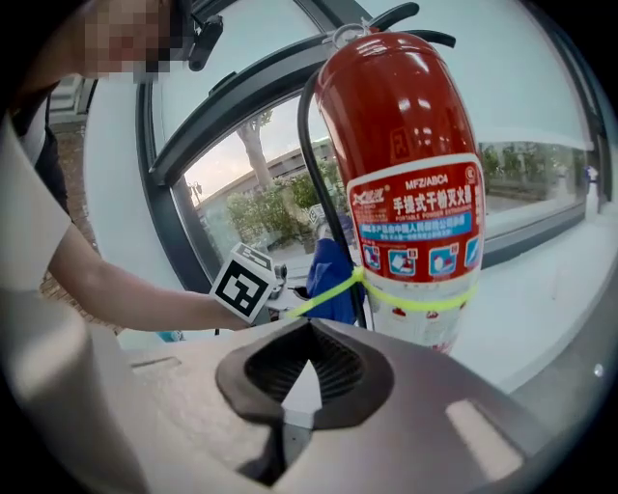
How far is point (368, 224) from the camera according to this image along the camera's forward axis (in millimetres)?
107

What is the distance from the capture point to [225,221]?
617mm

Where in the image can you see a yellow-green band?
[421,305]

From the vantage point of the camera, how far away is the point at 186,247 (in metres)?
0.57

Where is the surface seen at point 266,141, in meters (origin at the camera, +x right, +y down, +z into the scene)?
(-0.147, -0.349, 0.408)

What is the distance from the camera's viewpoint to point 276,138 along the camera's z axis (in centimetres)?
39.8

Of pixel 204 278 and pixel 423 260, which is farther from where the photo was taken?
pixel 204 278

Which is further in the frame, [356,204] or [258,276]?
[258,276]

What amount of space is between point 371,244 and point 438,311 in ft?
0.26

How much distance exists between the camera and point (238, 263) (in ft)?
0.50

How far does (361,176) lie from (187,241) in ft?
2.60

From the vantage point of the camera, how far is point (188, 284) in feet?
1.82

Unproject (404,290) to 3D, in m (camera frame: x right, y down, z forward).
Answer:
(0.074, 0.035, 0.100)

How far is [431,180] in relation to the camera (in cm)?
6.5

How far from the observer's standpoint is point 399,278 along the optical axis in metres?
0.10

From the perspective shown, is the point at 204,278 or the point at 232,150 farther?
the point at 204,278

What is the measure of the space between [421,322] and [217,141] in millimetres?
673

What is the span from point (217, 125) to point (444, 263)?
58.2cm
